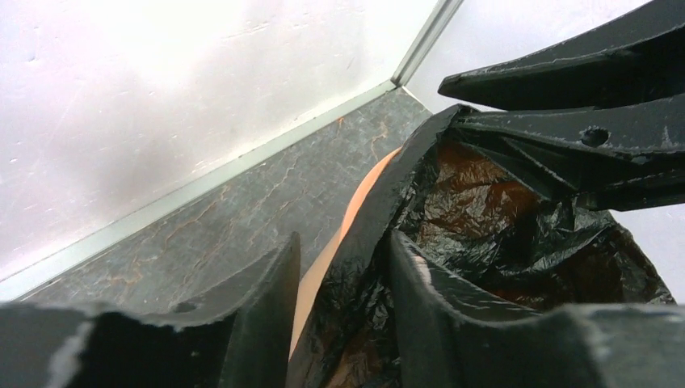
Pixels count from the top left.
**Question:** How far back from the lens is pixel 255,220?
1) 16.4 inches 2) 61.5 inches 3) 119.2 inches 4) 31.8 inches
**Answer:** 1

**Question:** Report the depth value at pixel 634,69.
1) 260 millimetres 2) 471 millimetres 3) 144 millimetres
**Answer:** 3

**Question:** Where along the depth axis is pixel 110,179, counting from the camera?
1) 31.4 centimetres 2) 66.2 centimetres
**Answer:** 1

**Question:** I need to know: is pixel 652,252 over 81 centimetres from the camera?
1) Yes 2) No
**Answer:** 2

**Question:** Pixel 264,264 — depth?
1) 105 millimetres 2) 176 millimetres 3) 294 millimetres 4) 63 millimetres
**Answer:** 1

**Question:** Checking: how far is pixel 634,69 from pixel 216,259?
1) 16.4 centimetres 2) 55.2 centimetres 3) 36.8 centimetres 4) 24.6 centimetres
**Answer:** 3

